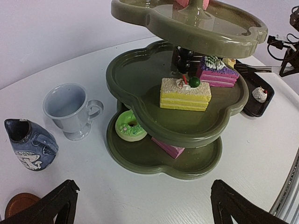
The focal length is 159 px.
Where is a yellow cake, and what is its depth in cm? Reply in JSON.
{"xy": [185, 93], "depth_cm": 19.2}
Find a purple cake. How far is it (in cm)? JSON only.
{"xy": [217, 72], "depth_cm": 23.1}
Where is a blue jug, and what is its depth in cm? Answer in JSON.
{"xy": [28, 145], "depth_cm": 21.9}
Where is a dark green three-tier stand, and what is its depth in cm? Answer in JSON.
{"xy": [140, 84], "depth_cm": 24.4}
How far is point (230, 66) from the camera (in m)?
0.25
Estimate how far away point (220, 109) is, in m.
0.21
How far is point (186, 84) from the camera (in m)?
0.19
